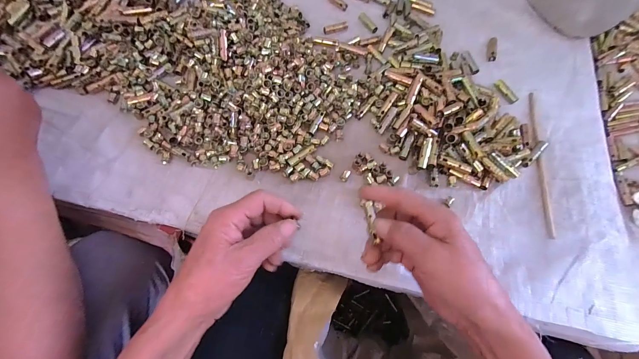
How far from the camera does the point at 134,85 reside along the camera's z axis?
39.9cm

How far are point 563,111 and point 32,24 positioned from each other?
31.76 inches

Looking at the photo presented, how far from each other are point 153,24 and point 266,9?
6.71 inches

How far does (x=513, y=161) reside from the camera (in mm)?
356

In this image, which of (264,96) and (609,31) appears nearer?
(264,96)

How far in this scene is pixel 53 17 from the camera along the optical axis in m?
0.449

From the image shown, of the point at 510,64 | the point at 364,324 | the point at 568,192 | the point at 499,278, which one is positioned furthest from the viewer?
the point at 364,324

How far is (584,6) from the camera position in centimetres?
42.5

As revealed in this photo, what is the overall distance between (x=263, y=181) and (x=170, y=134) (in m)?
0.136

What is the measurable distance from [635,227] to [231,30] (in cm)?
59.3

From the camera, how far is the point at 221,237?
0.228 meters

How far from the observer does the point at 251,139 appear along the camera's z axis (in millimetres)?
370

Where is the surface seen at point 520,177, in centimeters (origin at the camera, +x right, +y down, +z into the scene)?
(25.7, -0.3, 35.9)

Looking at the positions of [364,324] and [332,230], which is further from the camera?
[364,324]

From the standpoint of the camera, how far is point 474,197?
1.153 feet

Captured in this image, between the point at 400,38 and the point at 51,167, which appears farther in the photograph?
the point at 400,38

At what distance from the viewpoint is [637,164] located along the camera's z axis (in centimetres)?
37.4

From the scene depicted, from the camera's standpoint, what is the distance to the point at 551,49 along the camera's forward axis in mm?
439

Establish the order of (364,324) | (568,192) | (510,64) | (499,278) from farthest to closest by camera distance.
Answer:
(364,324) > (510,64) > (568,192) > (499,278)

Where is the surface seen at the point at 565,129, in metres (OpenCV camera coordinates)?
(0.333, -0.067, 0.381)

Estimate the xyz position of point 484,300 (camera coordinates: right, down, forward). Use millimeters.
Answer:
(125, 92, 214)

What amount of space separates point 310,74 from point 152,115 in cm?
22.4

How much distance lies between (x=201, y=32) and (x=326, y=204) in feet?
1.043
